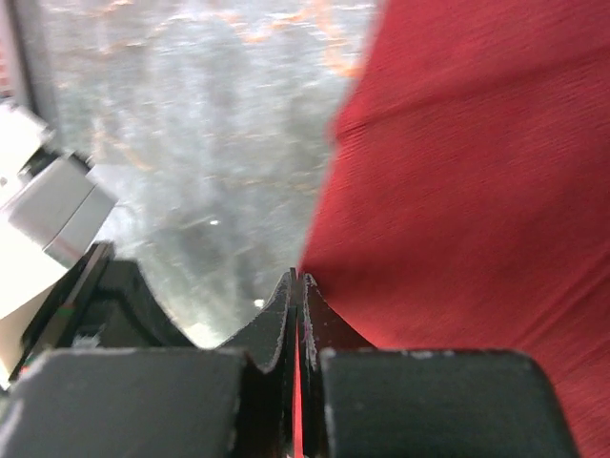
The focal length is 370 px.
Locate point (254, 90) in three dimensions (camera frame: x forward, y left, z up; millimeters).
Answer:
(159, 21, 60)

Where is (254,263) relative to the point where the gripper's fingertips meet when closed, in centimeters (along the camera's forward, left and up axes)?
(5.4, 2.5, 0.2)

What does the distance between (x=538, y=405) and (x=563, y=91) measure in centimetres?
9.0

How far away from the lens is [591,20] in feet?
0.274

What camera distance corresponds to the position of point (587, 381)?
10.9 centimetres

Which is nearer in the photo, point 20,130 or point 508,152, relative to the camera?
point 508,152

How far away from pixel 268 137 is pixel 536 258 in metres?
0.111

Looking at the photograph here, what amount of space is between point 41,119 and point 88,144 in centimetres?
10.2

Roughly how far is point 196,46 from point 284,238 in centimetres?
9.9

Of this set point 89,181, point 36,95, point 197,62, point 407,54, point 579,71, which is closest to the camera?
point 579,71

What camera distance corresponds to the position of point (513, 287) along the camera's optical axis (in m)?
0.113

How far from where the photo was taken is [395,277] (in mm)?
136

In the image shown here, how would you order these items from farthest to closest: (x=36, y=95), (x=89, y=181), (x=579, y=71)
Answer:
(x=36, y=95) → (x=89, y=181) → (x=579, y=71)

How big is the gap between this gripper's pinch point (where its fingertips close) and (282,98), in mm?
74

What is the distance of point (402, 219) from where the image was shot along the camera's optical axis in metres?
0.128

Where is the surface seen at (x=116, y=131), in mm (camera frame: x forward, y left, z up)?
(259, 130, 69)

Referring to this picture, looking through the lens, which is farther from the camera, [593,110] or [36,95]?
[36,95]

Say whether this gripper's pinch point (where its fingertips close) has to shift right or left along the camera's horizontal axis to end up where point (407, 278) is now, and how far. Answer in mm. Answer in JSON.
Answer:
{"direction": "right", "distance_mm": 39}

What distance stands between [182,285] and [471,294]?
8.21 inches

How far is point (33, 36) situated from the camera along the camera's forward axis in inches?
11.78

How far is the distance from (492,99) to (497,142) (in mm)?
12

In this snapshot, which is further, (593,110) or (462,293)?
(462,293)

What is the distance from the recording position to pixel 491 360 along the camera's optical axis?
0.034 meters

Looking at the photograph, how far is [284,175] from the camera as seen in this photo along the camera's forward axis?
0.165m

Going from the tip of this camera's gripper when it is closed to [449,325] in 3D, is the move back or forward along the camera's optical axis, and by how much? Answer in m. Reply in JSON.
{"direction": "back", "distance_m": 0.020}

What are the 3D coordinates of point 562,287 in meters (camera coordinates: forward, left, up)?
(0.105, -0.074, -0.016)

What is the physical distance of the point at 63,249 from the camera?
113 mm
